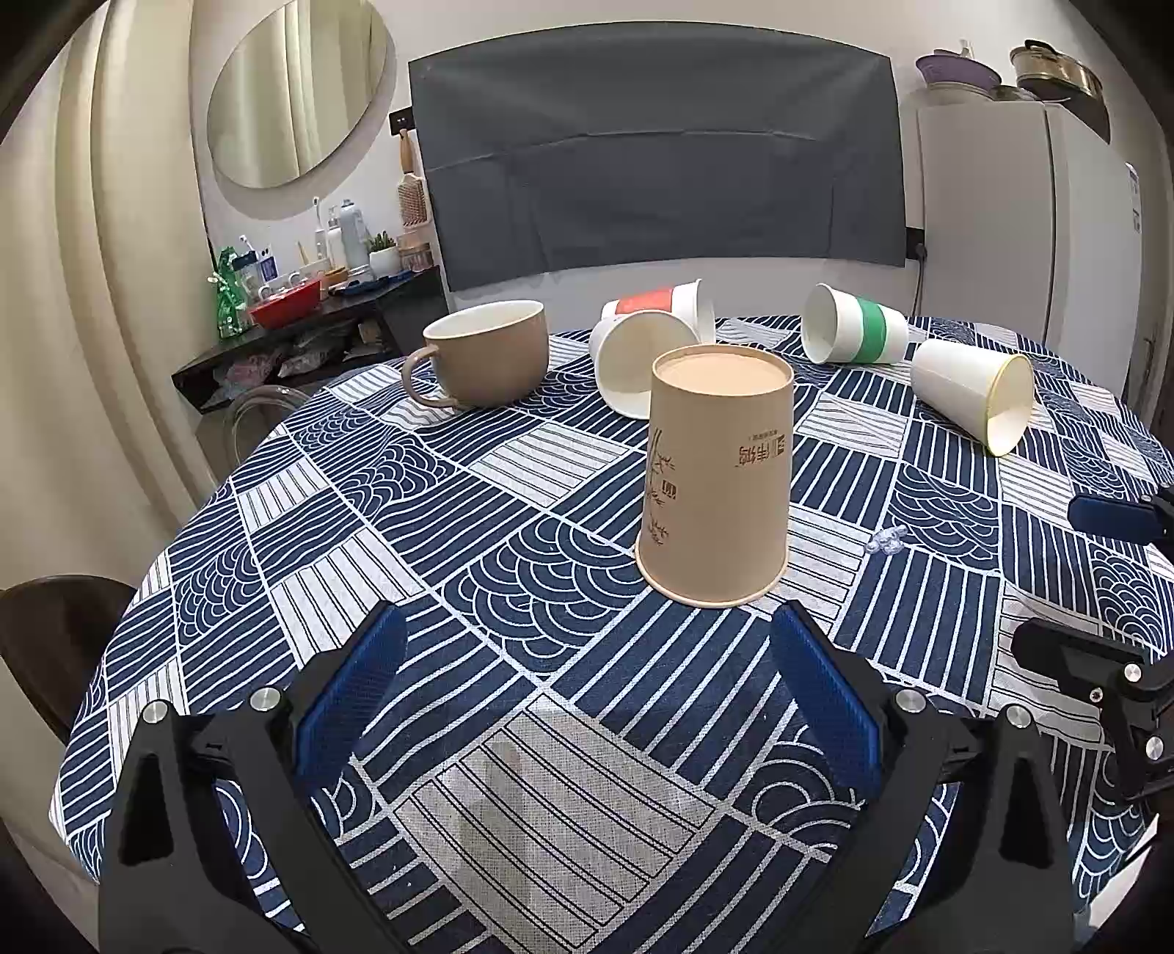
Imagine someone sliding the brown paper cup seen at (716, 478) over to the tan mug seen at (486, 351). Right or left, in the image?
left

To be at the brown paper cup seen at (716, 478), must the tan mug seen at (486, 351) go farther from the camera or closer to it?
closer

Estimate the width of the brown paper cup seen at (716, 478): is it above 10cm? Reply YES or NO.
NO

